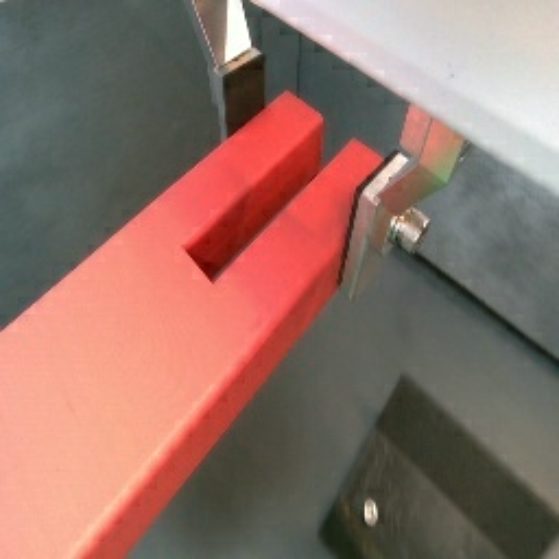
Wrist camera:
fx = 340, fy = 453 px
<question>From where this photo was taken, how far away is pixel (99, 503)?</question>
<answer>around 8.4 cm</answer>
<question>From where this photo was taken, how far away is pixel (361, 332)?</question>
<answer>around 32.2 cm</answer>
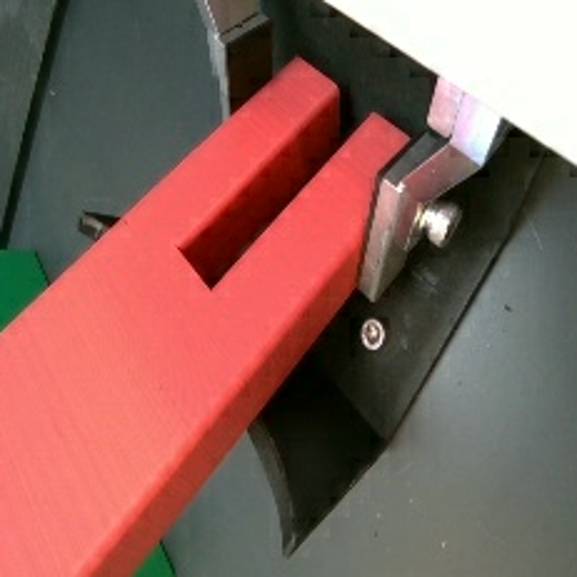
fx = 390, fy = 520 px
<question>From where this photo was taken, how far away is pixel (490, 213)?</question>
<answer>around 13.5 cm</answer>
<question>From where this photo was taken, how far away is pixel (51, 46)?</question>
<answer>around 30.1 cm</answer>
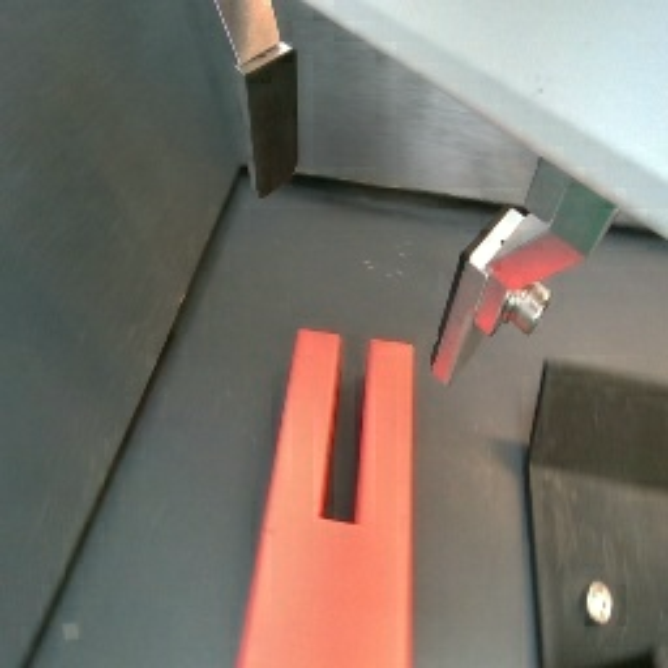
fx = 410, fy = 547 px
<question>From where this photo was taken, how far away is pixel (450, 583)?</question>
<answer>around 18.5 cm</answer>
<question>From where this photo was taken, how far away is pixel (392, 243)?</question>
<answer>around 28.7 cm</answer>
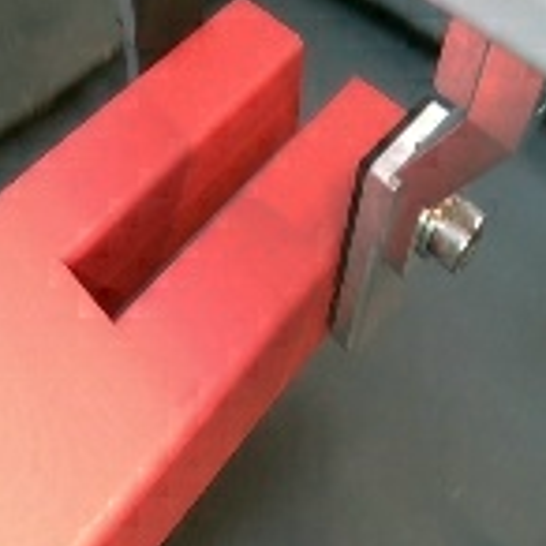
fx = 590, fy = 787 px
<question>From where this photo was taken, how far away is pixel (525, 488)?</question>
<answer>around 16.8 cm</answer>
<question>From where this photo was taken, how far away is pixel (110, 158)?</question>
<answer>around 13.3 cm</answer>
